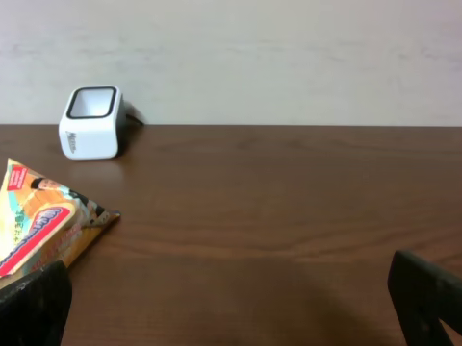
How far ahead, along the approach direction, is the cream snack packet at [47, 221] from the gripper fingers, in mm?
Around 166 mm
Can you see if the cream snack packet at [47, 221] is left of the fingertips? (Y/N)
Y
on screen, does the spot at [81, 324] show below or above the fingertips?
Below
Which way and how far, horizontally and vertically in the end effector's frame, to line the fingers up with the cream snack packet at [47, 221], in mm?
162 mm left, 88 mm down
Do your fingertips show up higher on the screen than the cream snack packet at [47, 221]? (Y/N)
N
